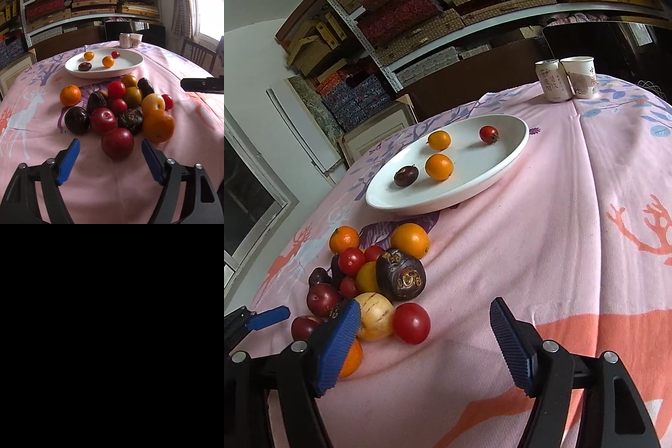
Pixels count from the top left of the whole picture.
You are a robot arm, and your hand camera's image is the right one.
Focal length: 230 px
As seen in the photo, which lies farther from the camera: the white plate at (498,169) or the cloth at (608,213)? The white plate.
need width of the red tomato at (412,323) Roughly 1 inch.
